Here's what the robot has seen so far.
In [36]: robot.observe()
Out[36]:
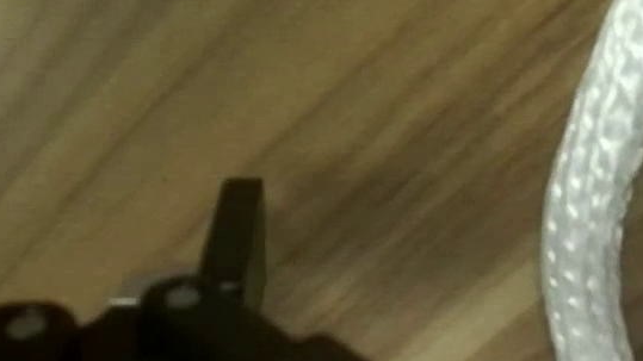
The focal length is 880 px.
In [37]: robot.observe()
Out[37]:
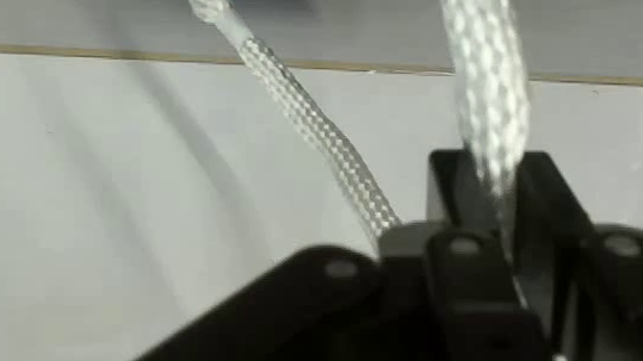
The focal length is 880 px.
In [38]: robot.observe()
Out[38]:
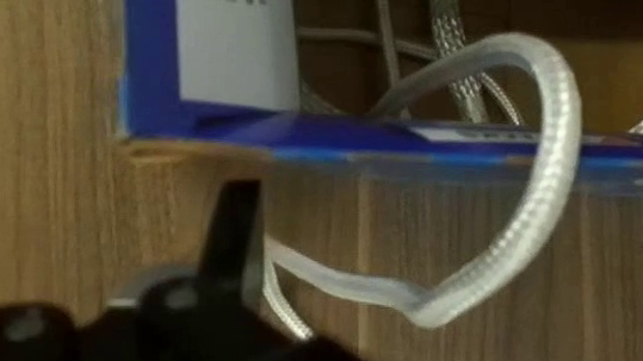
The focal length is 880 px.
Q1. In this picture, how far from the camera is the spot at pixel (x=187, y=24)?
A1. About 5 in.

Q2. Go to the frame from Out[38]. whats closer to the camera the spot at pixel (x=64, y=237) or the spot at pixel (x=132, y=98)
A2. The nearer one is the spot at pixel (x=132, y=98).

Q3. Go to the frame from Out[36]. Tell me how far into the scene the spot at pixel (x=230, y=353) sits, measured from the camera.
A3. Its depth is about 4 in.

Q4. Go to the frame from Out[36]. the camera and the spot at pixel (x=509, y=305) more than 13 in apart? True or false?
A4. False.

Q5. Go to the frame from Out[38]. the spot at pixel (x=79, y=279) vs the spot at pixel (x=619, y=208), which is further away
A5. The farther one is the spot at pixel (x=619, y=208).

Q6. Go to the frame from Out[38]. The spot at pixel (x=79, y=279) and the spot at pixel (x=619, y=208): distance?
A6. Estimated: 10 in.

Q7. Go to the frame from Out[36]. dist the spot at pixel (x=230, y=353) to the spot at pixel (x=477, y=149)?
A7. Best guess: 3 in.

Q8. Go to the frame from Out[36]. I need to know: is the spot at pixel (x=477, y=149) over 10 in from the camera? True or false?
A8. False.

